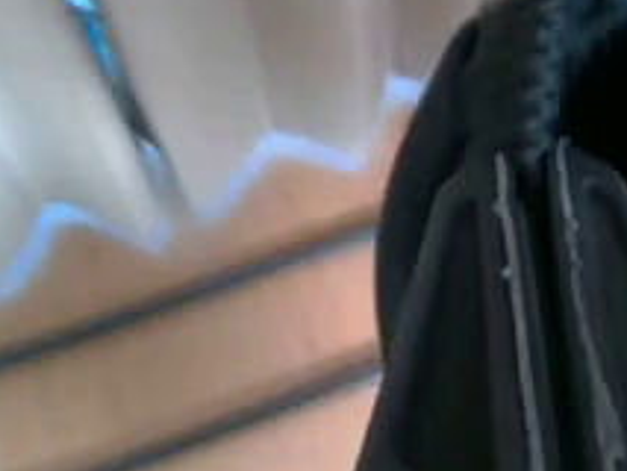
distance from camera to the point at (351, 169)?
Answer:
~1276 mm
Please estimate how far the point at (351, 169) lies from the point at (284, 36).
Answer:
~279 mm
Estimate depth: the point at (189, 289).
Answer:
~1209 mm
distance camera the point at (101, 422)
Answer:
~1154 mm
